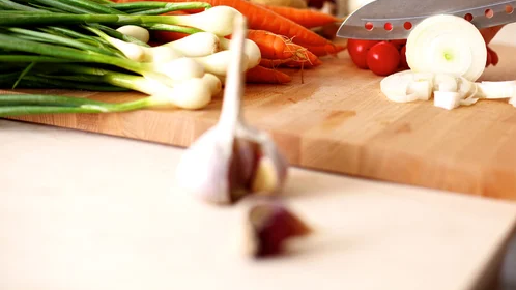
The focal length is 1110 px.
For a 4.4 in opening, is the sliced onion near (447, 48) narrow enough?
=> yes
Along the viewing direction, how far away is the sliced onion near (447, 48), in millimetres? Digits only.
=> 926
